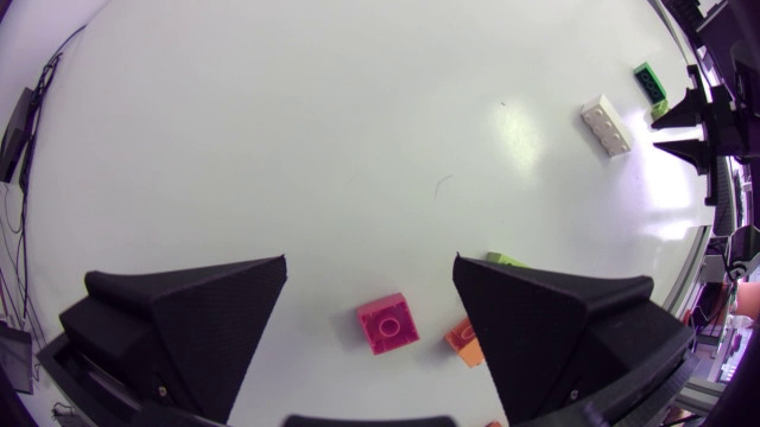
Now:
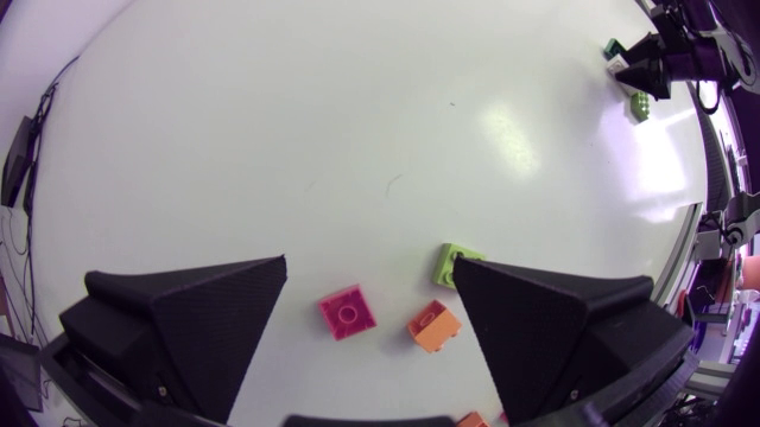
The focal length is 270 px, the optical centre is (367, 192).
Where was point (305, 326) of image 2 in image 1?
[338, 338]
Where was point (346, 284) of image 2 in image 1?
[385, 292]
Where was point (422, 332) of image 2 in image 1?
[466, 346]
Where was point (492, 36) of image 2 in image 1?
[535, 39]
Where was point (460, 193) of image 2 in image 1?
[507, 201]
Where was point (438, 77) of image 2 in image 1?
[487, 76]
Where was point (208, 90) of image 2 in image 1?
[232, 67]
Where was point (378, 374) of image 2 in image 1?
[411, 385]
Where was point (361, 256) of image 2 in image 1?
[405, 264]
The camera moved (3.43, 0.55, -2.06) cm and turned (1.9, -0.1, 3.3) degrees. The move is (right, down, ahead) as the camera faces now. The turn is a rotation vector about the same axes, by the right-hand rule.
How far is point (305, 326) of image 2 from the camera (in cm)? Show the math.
Same point in image 1: (338, 338)
Lens distortion: too large to triangulate
Depth ≈ 19.2 cm
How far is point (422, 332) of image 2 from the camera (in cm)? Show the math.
Same point in image 1: (466, 346)
Lens distortion: too large to triangulate
Depth ≈ 16.4 cm
